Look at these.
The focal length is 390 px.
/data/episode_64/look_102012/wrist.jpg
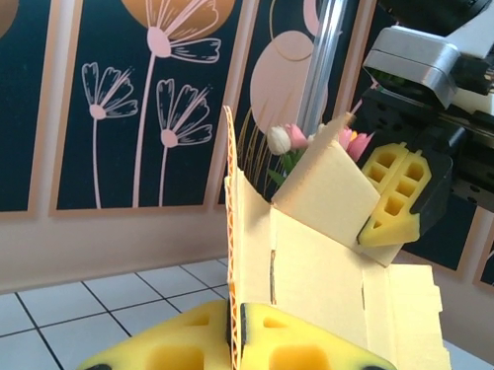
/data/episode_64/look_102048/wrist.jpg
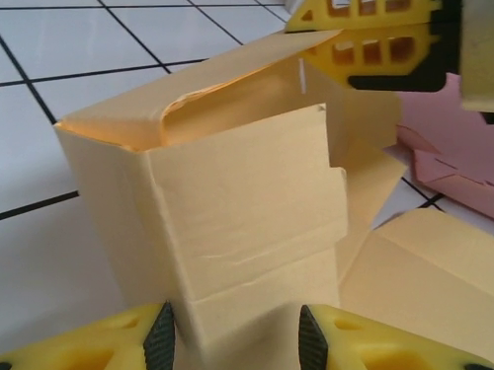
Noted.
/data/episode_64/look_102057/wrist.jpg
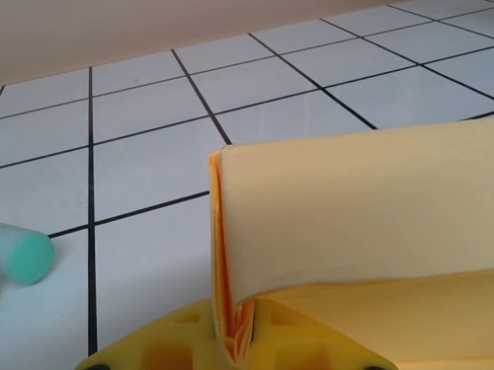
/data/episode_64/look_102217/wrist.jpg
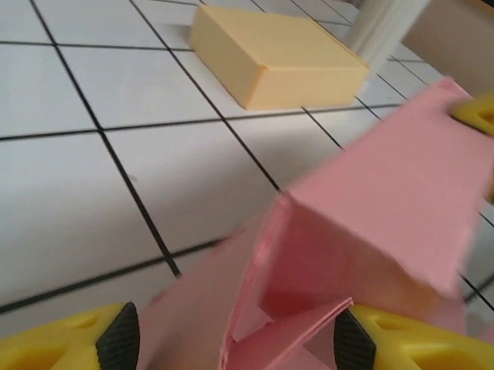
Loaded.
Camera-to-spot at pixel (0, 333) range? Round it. 15 centimeters.
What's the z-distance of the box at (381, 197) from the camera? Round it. 10 centimeters.
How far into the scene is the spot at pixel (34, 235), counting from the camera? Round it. 18 centimeters.
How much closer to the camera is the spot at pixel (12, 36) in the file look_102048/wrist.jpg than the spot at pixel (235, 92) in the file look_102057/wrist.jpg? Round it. 9 centimeters.
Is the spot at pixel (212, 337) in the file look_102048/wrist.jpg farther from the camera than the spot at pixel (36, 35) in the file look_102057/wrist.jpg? No.
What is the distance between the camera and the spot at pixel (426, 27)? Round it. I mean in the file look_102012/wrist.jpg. 28 centimeters.
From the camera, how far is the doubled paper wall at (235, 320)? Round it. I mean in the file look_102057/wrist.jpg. 7 centimeters.
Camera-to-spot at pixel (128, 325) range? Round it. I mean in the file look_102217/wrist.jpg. 9 centimeters.
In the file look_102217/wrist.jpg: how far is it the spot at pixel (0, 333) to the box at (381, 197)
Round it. 15 centimeters.
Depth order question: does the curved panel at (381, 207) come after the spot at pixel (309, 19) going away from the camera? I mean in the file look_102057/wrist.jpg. No.
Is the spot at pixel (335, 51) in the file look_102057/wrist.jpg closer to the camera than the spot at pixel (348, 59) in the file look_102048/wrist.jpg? No.
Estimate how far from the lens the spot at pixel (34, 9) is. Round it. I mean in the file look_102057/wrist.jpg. 44 centimeters.
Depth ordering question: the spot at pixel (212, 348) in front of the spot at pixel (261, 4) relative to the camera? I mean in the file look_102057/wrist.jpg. Yes.
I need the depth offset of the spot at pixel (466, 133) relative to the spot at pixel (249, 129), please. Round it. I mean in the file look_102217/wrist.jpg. -16 centimeters.
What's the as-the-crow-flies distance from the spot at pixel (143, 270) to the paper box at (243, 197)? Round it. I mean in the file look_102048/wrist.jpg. 4 centimeters.
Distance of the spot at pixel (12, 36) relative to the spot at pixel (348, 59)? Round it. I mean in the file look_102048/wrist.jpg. 24 centimeters.
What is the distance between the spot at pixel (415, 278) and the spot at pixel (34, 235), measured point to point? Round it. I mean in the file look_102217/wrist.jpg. 17 centimeters.
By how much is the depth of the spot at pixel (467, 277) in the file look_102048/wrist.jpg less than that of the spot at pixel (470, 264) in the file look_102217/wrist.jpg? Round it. 7 centimeters.
